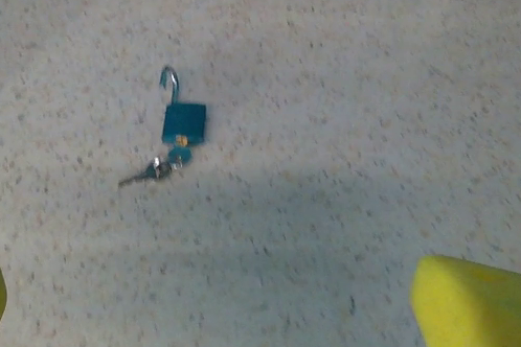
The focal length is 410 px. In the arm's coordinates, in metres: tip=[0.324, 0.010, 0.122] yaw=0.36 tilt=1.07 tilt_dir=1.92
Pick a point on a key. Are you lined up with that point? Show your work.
Key: at (145, 176)
Spot straight below the gripper: (201, 344)
Offset right in the picture: about -0.031 m
Offset up in the picture: about 0.085 m
Picture right, in the arm's axes = (cos(yaw), sin(yaw)) = (cos(0.36), sin(0.36)) = (0.936, 0.352)
Picture up, in the arm's axes = (-sin(yaw), cos(yaw)) = (-0.352, 0.936)
Move = offset right * picture right + offset up * picture up = -0.031 * (0.936, 0.352) + 0.085 * (-0.352, 0.936) = (-0.059, 0.069) m
New position = tip + move = (0.324, 0.010) + (-0.059, 0.069) = (0.265, 0.079) m
Length of the move = sqrt((-0.059)^2 + 0.069^2) = 0.091 m
Lined up (within 0.02 m)? 0.091 >= 0.02, so no
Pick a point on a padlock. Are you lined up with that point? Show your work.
Padlock: at (184, 122)
Spot straight below the gripper: (201, 344)
Offset right in the picture: about -0.009 m
Offset up in the picture: about 0.115 m
Picture right, in the arm's axes = (cos(yaw), sin(yaw)) = (cos(0.36), sin(0.36)) = (0.936, 0.352)
Picture up, in the arm's axes = (-sin(yaw), cos(yaw)) = (-0.352, 0.936)
Move = offset right * picture right + offset up * picture up = -0.009 * (0.936, 0.352) + 0.115 * (-0.352, 0.936) = (-0.049, 0.104) m
New position = tip + move = (0.324, 0.010) + (-0.049, 0.104) = (0.275, 0.114) m
Length of the move = sqrt((-0.049)^2 + 0.104^2) = 0.115 m
Lined up (within 0.02 m)? 0.115 >= 0.02, so no
